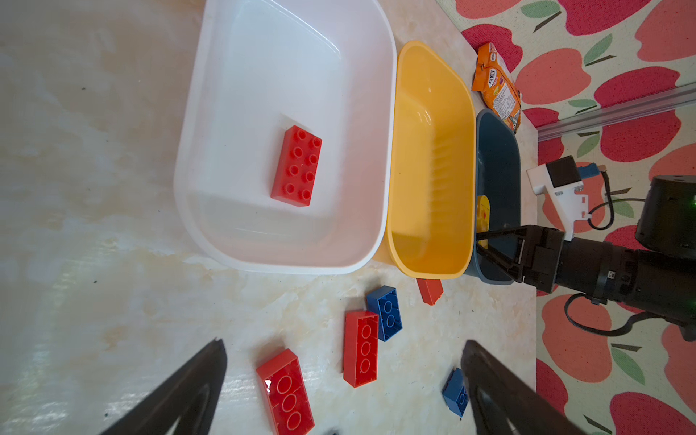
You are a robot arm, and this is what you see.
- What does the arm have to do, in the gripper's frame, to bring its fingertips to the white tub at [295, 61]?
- 4.5cm left, 10.6cm up and 22.6cm forward
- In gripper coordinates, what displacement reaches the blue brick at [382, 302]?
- 4.8cm right, 12.5cm down and 14.6cm forward
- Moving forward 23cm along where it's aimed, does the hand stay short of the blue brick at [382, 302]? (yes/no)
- no
